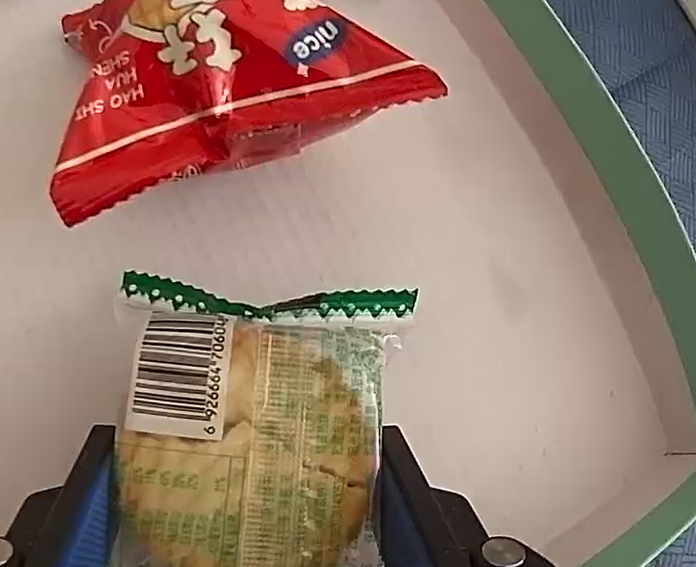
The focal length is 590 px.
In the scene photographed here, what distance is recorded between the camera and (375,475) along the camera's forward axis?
0.344 feet

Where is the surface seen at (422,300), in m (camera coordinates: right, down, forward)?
(0.018, 0.004, 0.139)

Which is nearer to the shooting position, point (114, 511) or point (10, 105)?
point (114, 511)

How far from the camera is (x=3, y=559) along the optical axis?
67 millimetres

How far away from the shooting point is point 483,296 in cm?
14.2

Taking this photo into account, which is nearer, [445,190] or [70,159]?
[70,159]

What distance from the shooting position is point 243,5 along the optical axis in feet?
0.32

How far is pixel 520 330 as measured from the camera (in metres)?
0.14

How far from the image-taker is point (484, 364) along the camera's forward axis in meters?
0.14

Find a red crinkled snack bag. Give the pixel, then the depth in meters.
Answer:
(227, 79), 0.098 meters

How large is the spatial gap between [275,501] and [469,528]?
0.04m

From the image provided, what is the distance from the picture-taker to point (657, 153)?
16.7 cm

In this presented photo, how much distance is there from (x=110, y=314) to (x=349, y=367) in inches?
2.25

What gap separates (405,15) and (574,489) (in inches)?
5.33

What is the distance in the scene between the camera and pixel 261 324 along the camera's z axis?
0.11 metres

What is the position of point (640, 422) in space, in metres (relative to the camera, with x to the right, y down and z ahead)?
(0.081, 0.036, 0.144)

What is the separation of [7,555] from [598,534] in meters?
0.13

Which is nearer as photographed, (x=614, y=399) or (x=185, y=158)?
(x=185, y=158)

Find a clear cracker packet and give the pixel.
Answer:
[262,455]
